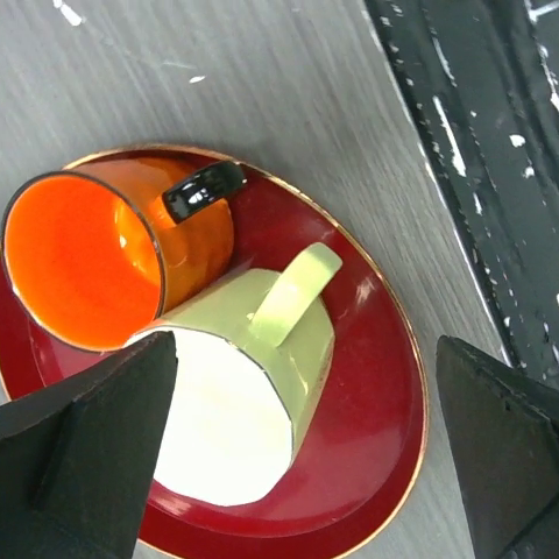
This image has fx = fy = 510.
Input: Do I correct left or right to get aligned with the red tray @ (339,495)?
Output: right
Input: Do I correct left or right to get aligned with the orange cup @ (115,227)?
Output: left
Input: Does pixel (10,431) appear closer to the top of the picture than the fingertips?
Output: no
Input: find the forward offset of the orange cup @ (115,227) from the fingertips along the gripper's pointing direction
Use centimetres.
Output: 13.8
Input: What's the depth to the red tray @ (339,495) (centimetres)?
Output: 34.3
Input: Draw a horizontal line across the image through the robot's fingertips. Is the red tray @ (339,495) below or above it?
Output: below
